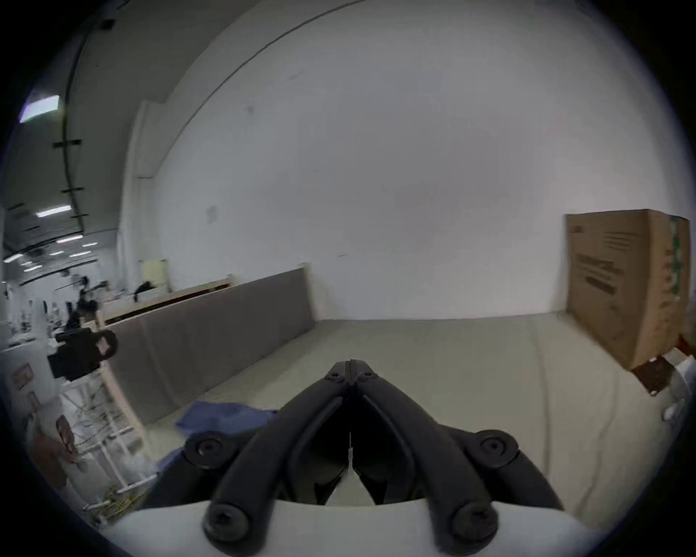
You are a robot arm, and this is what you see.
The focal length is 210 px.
**Question:** Depth reading at the spot at x=423, y=391? Roughly is fine. Say it as you would aloud.
**Answer:** Fifty-two centimetres.

**Question:** farther from camera: the spot at x=338, y=115 or the spot at x=212, y=147?
**Answer:** The spot at x=212, y=147.

**Question:** From the camera, how far is the spot at x=175, y=266? Roughly is fine. Say it as you would aloud.
**Answer:** Two hundred fifty-six centimetres.

**Question:** Given the spot at x=352, y=318 and the spot at x=467, y=264, return the one farther from the camera.
**Answer:** The spot at x=352, y=318.

**Question:** Less than 70 centimetres from the camera: is that where the spot at x=283, y=128 is? (Y/N)
**Answer:** N.

